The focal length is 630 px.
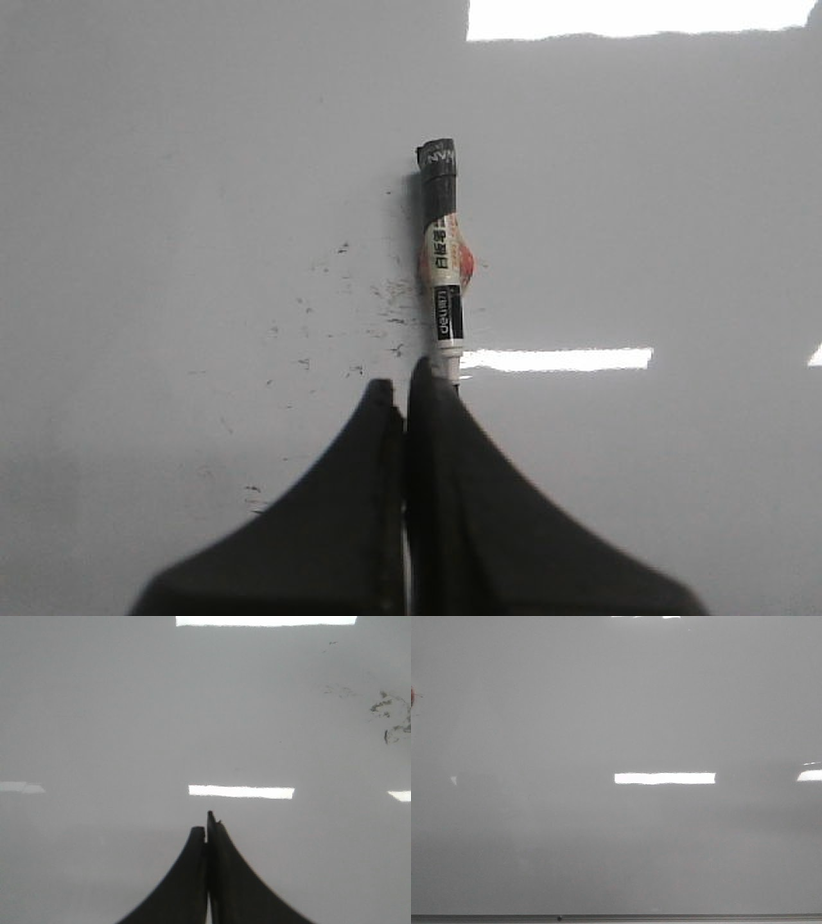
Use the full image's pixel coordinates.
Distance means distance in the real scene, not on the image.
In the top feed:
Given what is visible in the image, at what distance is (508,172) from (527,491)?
0.296 m

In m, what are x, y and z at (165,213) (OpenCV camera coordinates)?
(-0.137, -0.037, 0.352)

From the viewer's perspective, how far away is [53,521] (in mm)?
322

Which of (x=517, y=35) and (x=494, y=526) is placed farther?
(x=517, y=35)

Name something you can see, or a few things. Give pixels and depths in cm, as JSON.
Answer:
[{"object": "white marker pen", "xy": [446, 257], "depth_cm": 32.5}, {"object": "whiteboard", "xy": [643, 193], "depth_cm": 36.1}]

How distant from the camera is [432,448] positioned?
3.76 inches

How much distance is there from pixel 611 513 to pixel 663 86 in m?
0.243

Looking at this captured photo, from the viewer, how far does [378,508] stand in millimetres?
75

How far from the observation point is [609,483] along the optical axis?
33.2 centimetres

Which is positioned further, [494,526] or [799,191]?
[799,191]

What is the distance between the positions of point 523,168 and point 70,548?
0.312 m

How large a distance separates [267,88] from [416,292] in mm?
148

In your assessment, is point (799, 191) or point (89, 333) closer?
point (89, 333)

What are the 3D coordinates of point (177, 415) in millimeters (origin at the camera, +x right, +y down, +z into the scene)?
(-123, 72, 334)

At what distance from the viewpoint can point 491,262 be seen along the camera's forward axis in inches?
13.86

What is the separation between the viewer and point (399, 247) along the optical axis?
353 millimetres

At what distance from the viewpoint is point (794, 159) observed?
0.366 metres

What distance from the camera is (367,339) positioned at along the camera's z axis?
343 mm
